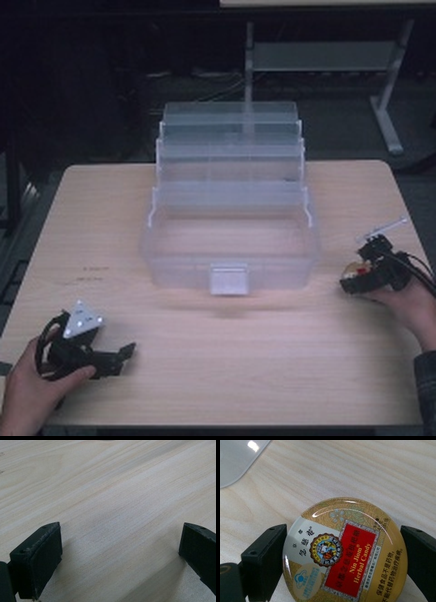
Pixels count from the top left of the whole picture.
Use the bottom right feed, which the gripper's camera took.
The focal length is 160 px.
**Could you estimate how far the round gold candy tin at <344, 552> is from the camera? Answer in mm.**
The depth is 73 mm.

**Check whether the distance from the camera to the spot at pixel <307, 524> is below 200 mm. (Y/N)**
Y

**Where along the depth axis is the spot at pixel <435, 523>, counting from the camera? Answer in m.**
Close to 0.116 m.

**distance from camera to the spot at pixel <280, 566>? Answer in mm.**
It's roughly 80 mm from the lens.

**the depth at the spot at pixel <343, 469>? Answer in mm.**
122 mm or so.

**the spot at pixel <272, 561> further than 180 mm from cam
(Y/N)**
N

